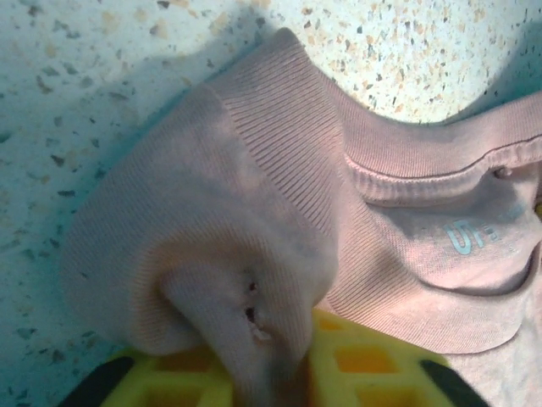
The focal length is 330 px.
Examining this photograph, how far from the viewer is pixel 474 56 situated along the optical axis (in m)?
0.127

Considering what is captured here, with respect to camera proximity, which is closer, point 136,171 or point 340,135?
point 136,171

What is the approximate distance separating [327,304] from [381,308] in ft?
0.057

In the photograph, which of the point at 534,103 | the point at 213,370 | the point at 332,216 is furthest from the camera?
the point at 534,103

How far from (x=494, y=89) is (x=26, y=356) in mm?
180

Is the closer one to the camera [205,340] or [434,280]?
[205,340]

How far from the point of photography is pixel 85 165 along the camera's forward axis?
0.067 m

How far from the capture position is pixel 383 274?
9.7 cm

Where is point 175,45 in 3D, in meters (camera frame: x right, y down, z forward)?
(-0.021, -0.034, 0.071)

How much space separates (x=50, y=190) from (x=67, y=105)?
0.055ft

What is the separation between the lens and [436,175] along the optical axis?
0.384 ft

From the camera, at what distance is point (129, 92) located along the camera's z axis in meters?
0.068

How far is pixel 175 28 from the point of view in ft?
0.232

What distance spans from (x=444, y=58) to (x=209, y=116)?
0.319 feet

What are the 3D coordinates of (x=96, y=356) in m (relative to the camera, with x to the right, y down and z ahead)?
(-0.039, 0.035, 0.074)

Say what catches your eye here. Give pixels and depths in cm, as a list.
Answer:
- t-shirt (254, 169): 7.3 cm

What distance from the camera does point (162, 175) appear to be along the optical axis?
0.064 metres

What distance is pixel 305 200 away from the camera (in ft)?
0.258
